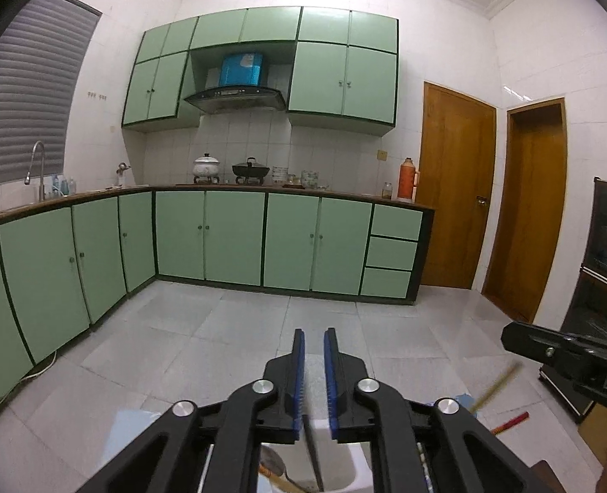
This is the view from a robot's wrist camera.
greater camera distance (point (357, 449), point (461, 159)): point (461, 159)
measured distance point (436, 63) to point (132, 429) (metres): 3.10
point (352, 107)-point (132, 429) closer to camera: point (132, 429)
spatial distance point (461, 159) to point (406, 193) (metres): 0.93
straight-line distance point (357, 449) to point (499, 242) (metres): 2.77
